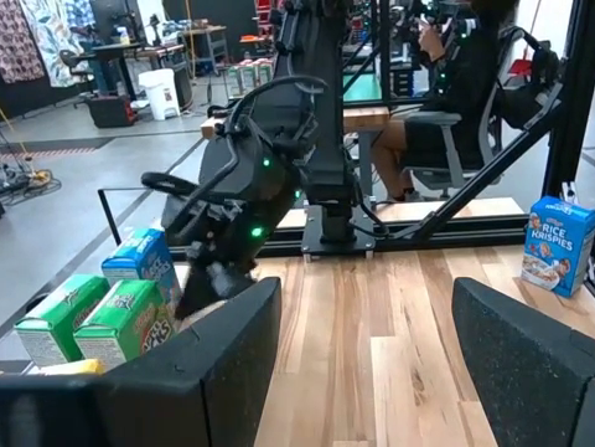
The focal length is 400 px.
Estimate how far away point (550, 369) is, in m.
0.07
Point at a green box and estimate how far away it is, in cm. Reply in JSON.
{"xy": [128, 327], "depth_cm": 33.8}
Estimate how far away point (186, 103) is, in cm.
524.3
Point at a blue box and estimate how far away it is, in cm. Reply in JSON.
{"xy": [139, 261], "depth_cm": 41.4}
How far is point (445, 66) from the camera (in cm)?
154.7
